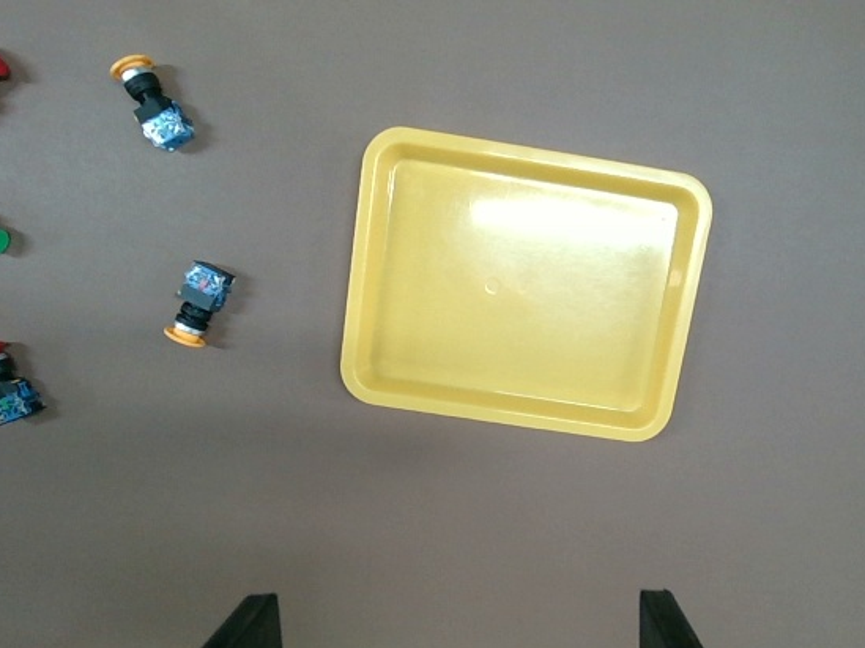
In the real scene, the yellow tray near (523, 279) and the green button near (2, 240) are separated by fifty-two centimetres, point to point.
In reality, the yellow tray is thirty-three centimetres wide.
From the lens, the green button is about fifty-nine centimetres away.
